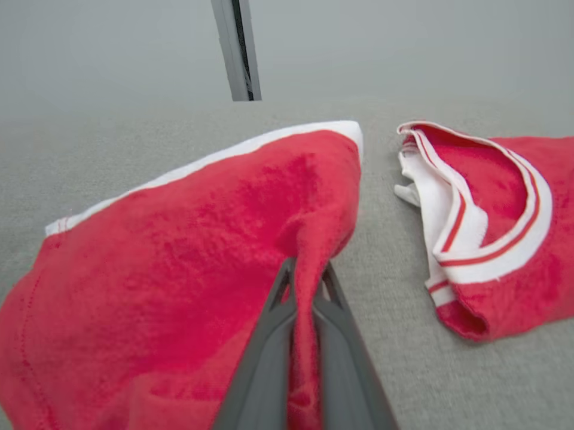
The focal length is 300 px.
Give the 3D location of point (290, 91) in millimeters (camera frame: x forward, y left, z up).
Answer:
(607, -7, 258)

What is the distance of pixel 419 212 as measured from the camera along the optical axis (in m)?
0.200

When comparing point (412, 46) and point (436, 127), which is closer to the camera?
point (436, 127)

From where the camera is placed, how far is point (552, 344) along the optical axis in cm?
12.8

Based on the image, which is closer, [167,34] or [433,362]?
[433,362]

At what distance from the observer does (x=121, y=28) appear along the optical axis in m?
0.516

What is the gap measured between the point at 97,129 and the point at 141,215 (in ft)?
0.869

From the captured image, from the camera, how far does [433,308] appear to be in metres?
0.149

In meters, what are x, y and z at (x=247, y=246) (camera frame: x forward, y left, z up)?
(0.110, 0.015, -0.012)

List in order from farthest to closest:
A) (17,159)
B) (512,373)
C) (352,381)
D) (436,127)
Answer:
(17,159)
(436,127)
(512,373)
(352,381)

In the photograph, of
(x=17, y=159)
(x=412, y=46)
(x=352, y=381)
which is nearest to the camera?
(x=352, y=381)

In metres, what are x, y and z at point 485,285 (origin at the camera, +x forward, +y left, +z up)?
(0.132, -0.094, -0.034)

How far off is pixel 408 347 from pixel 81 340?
0.460ft

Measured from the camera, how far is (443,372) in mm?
127

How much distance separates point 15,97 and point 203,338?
800 millimetres

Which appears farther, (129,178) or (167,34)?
(167,34)

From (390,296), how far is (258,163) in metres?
0.105

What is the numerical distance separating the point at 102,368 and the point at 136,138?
0.249 metres

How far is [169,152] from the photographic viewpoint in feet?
0.905

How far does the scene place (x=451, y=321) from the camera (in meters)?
0.139

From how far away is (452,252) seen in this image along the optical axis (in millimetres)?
143

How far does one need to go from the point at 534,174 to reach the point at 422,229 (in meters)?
0.076

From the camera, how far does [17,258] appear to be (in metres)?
0.207
